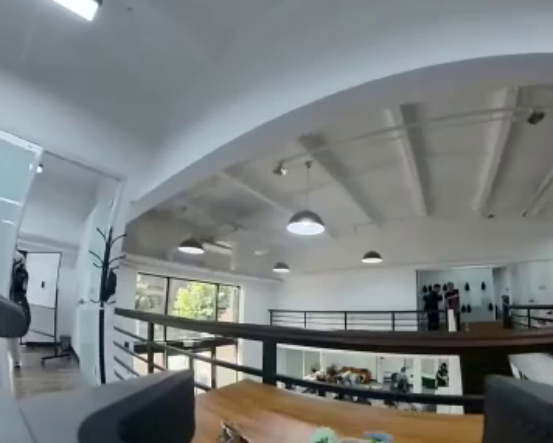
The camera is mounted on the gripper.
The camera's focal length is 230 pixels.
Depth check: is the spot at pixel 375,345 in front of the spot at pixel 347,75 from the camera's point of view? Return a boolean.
true
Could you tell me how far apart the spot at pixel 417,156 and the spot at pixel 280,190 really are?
about 297 cm
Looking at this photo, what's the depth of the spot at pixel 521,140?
about 251 cm
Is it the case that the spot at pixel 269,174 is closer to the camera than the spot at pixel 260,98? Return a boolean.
false
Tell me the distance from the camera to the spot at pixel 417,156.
about 383 cm
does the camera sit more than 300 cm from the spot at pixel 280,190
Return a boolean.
true
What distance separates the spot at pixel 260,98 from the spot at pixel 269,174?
about 313 cm
